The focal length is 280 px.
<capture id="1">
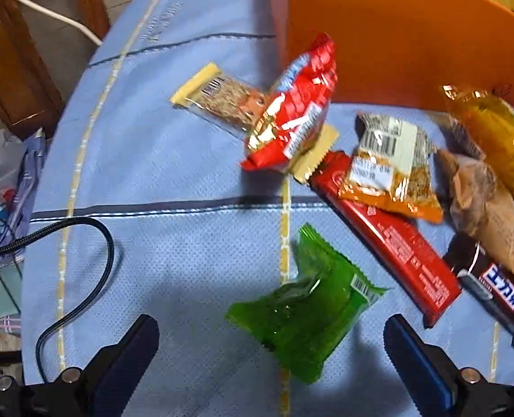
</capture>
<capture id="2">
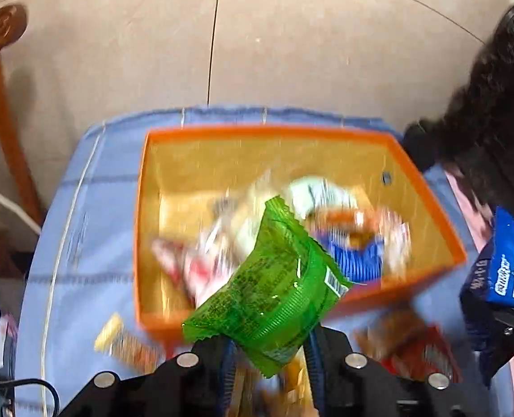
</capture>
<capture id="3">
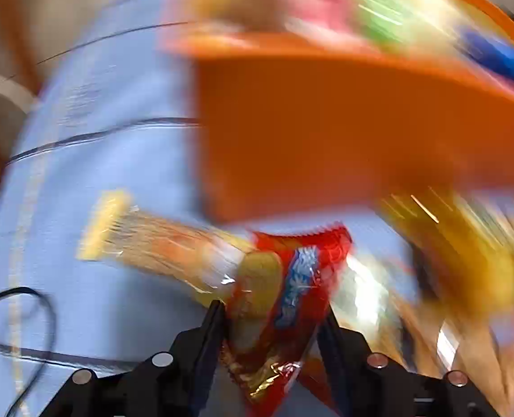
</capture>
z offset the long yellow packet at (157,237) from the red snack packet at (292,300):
2 inches
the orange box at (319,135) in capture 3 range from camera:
3 inches
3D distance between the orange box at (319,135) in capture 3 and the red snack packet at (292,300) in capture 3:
2 inches
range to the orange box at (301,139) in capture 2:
14 inches
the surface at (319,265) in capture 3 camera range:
3 inches
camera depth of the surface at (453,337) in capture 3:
4 inches
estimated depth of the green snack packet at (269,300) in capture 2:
4 inches
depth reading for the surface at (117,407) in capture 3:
2 inches
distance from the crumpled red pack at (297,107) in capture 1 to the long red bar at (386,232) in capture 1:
3 inches
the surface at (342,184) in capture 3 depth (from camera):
5 inches
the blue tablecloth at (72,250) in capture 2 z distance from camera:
12 inches
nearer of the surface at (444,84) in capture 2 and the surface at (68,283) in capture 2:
the surface at (68,283) in capture 2
